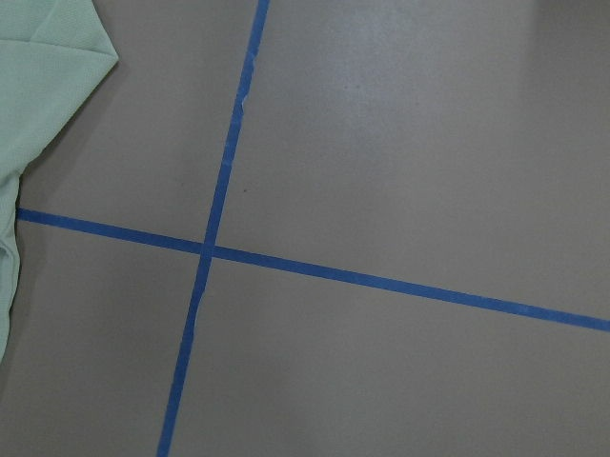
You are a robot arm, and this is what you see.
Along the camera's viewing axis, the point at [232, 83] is 0.394 m out.
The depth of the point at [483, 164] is 0.396 m.
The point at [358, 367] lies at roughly 0.377 m from the camera.
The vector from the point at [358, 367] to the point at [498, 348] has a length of 0.123 m.
